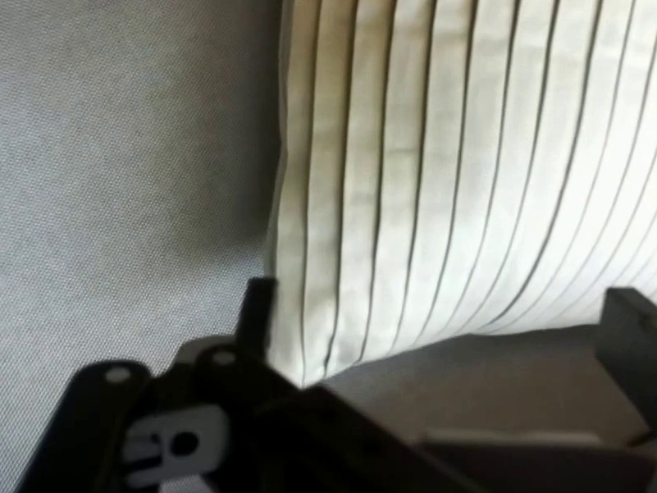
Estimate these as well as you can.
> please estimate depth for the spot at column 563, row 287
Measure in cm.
27.7 centimeters
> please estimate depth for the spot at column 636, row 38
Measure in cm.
23.7 centimeters
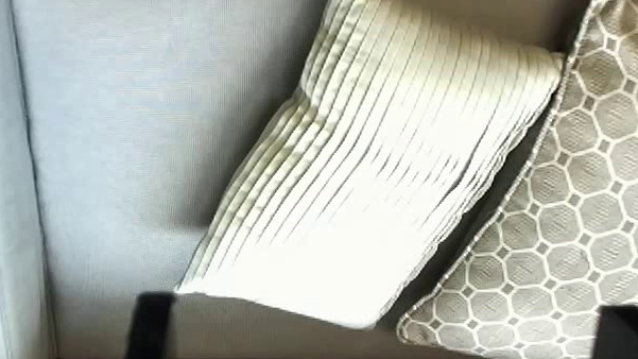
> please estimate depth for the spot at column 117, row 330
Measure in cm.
103.1 centimeters
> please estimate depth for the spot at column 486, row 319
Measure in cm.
96.2 centimeters
